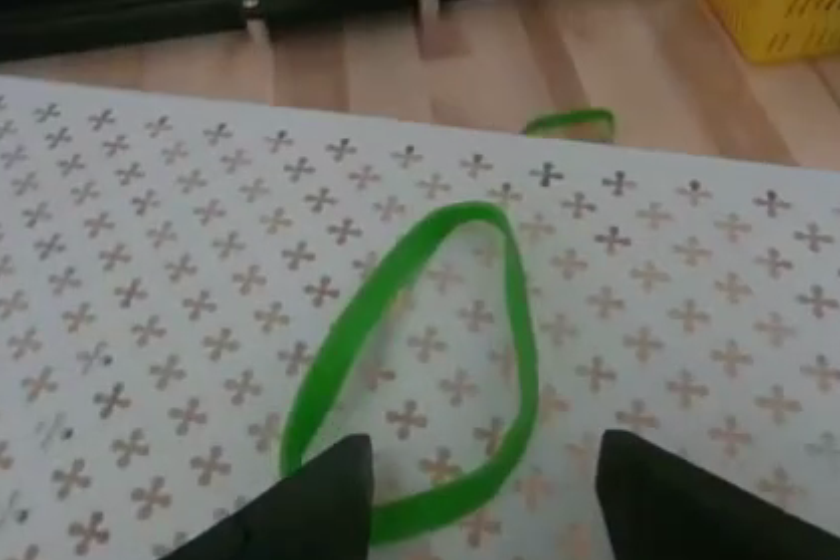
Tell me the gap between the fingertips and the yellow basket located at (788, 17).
Around 34.9 cm to the yellow basket located at (788, 17).
